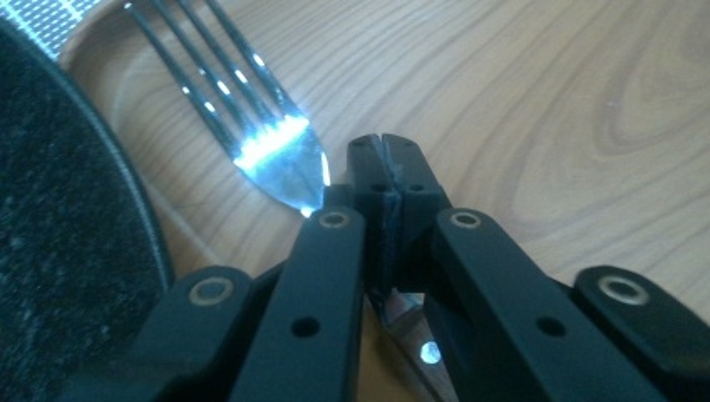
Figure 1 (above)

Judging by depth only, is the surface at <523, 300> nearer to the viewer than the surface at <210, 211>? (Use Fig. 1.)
Yes.
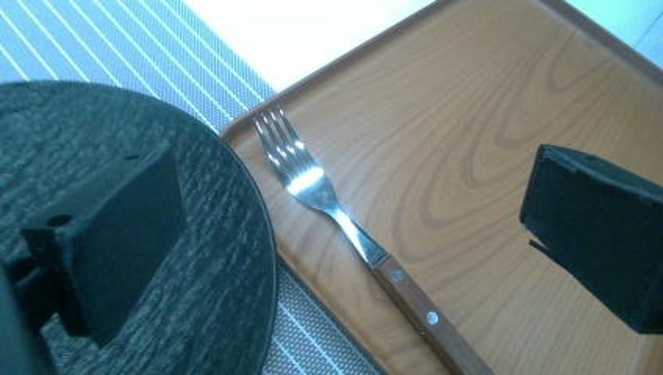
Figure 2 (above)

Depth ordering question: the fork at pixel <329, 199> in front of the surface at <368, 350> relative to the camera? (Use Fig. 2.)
No.
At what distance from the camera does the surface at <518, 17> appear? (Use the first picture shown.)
It's roughly 116 millimetres from the lens.
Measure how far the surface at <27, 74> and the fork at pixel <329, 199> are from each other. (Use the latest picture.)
About 195 millimetres, straight-line.
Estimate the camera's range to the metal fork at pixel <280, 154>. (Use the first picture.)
Maybe 103 millimetres.
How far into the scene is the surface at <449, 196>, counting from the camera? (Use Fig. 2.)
214 millimetres or so.
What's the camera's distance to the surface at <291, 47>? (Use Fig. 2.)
That's 250 millimetres.
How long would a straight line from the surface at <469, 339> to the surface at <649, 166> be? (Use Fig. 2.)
My estimate is 222 millimetres.
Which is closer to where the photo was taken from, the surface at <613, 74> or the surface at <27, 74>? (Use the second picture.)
The surface at <27, 74>, I think.
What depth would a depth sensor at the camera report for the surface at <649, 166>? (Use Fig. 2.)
The camera is 267 millimetres from the surface at <649, 166>.
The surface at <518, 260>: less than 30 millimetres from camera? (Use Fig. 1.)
No.
